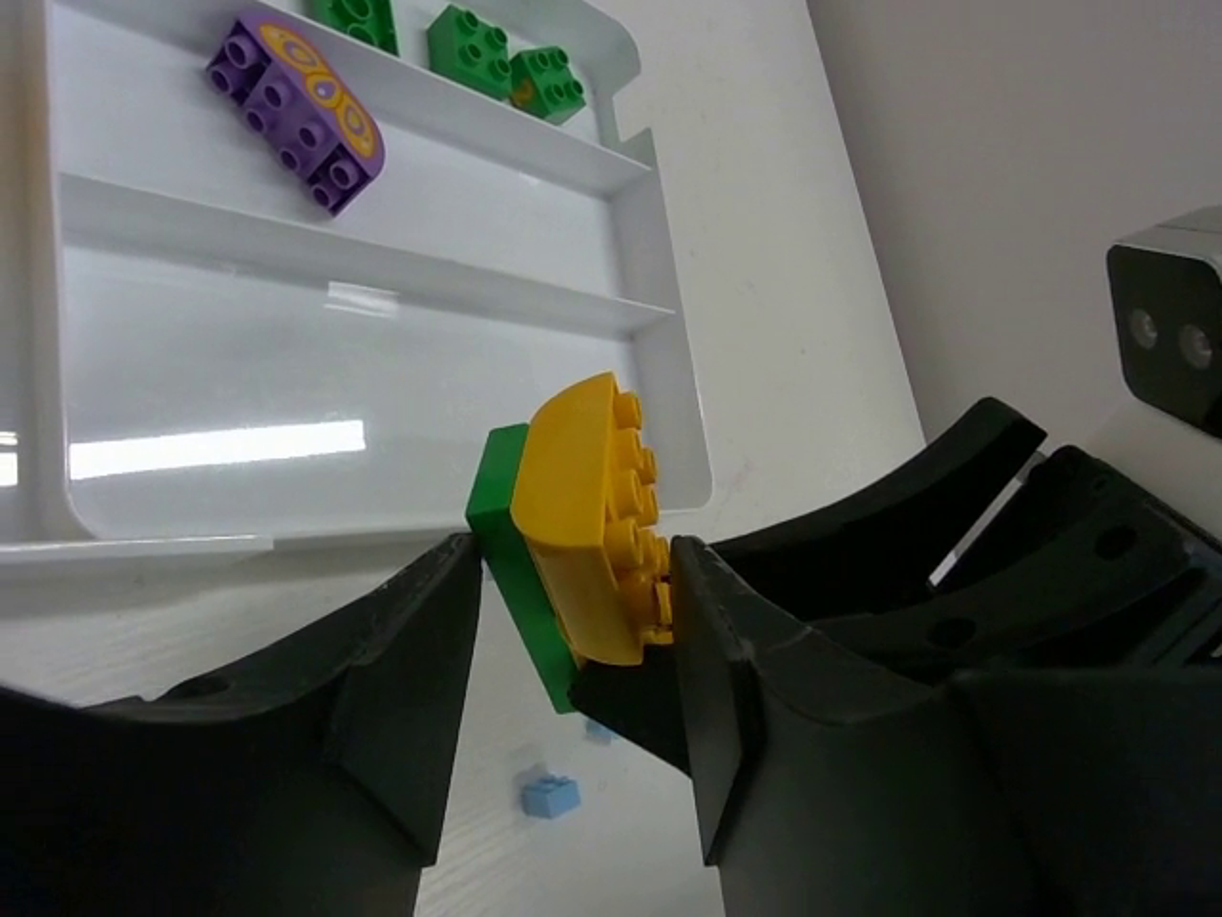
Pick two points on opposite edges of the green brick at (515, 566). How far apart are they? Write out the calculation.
Real size ~ 5.5 cm
Edges: (490, 434), (536, 670)
Apparent size = sqrt((536 - 490)**2 + (670 - 434)**2) = 240 px
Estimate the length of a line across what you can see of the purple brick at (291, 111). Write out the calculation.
Real size ~ 3.4 cm
Edges: (264, 135), (335, 74)
Apparent size = sqrt((335 - 264)**2 + (135 - 74)**2) = 94 px
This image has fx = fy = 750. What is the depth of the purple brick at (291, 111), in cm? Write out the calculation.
Depth = focal length * real size / apparent size = 750 * 3.4 / 94 = 27.1 cm
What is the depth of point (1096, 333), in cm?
59.5
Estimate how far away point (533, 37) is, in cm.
38.8
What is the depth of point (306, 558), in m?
0.256
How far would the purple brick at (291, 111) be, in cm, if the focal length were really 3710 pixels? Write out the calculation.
Depth = focal length * real size / apparent size = 3710 * 3.4 / 94 = 134.2 cm
